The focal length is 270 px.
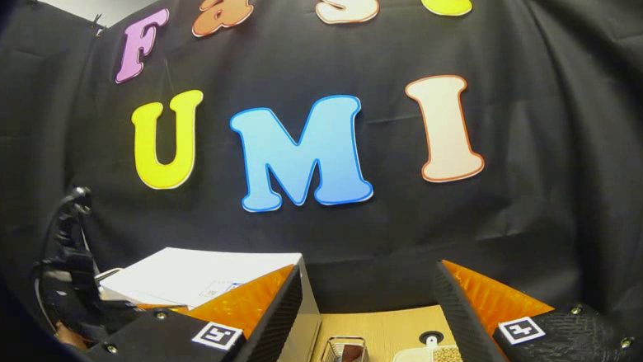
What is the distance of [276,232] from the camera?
67.7cm

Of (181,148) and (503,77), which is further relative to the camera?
(181,148)

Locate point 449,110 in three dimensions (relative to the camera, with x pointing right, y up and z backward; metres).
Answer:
(0.322, 0.200, -0.587)

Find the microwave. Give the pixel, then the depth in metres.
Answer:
(205,275), 0.471 metres

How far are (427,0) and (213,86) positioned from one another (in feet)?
2.29

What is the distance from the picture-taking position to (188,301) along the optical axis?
367 mm

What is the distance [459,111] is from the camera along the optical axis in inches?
22.90

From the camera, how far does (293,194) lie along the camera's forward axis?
0.67 metres

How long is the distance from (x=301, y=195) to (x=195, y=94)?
446 mm

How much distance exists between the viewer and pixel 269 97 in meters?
0.65

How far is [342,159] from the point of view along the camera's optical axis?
0.65 meters

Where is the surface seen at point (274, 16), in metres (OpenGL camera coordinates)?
(-0.165, 0.542, -0.626)

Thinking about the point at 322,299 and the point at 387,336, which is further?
the point at 322,299

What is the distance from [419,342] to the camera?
449mm

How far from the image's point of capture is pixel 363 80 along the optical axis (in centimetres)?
62.3

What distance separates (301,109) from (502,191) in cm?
57.6

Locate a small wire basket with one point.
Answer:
(345, 359)

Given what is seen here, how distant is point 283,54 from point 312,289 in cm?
71.9
